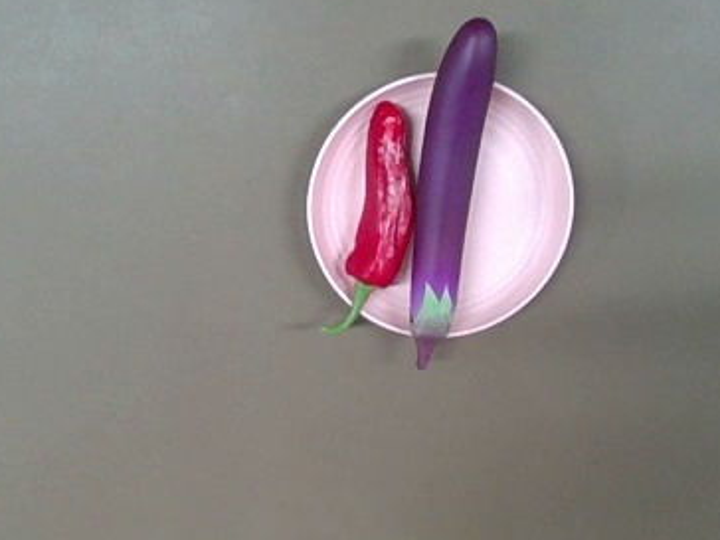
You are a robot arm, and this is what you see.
If you covered the half of the photo that doesn't show the part of the pink plate seen at (523,194), which half would stay visible, left or right? Format: JSON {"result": "right"}
Treating the picture as a map oriented with north at the top, which is further south: the purple eggplant or the red chili pepper seen at (386,224)? Format: JSON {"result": "the red chili pepper"}
Zoomed in at the top of this image and scrolling down, which of the red chili pepper seen at (386,224) or the purple eggplant comes into view first? Format: JSON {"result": "the purple eggplant"}
